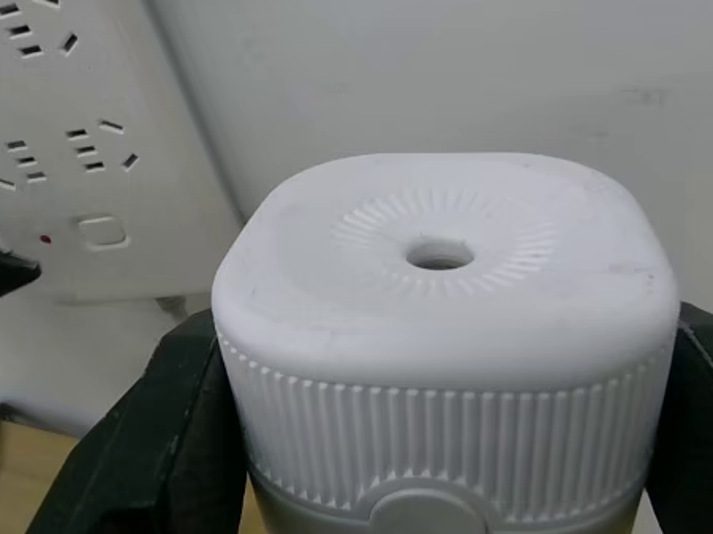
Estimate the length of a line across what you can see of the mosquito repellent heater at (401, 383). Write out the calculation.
Real span ~ 5.0 cm
Edges: (231, 383), (664, 383)
Span in pixels = 664 - 231 = 433 px
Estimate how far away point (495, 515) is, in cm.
6.8
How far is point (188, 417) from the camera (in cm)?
6.5
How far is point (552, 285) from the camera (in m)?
0.069
